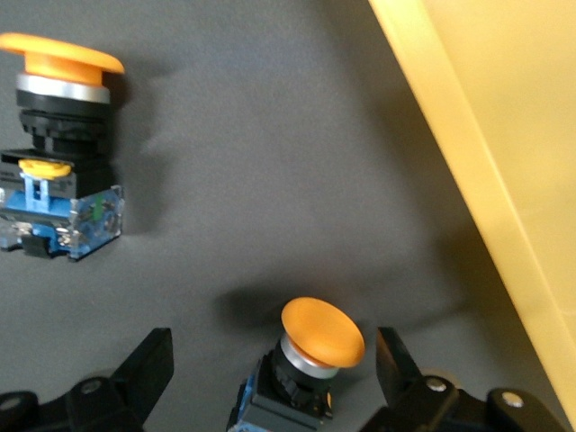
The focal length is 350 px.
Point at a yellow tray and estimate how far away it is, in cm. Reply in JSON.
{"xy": [489, 65], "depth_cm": 14.1}
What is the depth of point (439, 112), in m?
0.117
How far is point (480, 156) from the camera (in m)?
0.120
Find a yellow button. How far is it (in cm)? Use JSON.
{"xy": [320, 330], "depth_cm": 14.4}
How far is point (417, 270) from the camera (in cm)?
16.3
